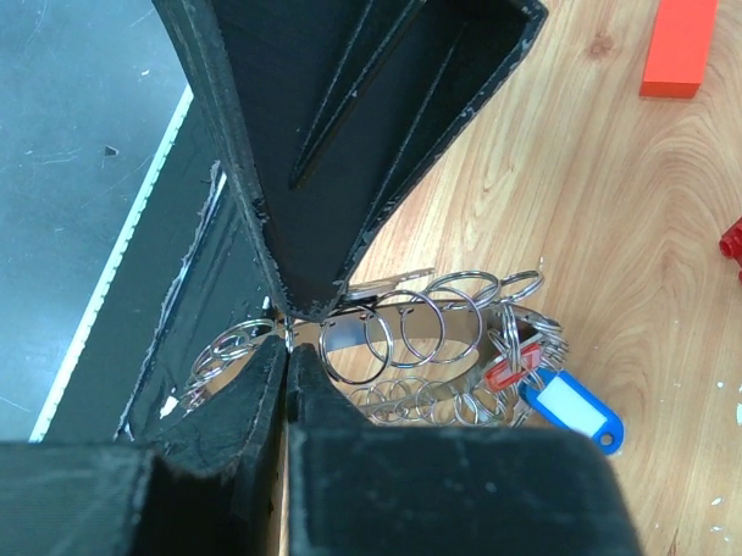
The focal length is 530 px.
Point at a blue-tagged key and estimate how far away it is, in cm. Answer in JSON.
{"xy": [565, 402], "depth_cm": 22.5}
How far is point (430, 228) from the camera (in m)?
0.291
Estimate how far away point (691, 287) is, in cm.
24.0
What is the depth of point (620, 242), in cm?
25.5
